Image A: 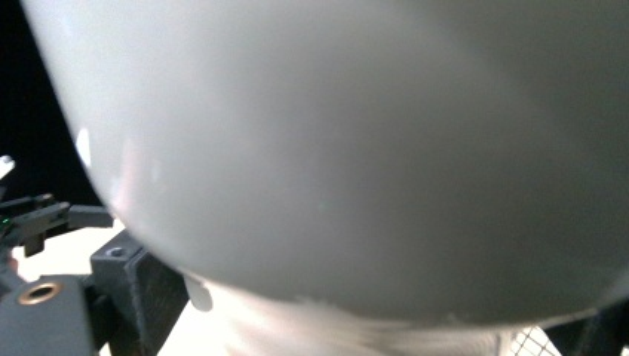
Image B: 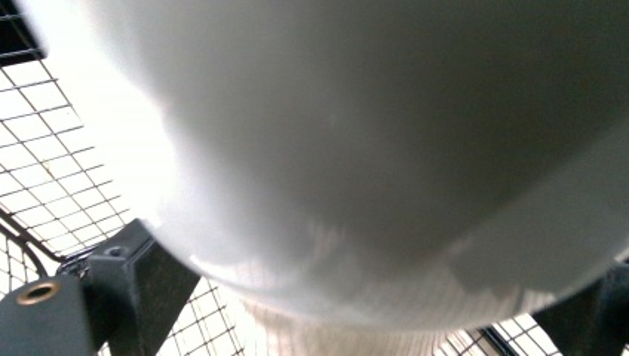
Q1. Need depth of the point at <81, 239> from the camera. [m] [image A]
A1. 0.444 m

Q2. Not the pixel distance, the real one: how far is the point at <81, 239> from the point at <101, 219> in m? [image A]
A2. 0.140 m

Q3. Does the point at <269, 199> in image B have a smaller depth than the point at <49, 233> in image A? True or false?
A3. True

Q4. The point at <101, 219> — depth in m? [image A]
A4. 0.346 m

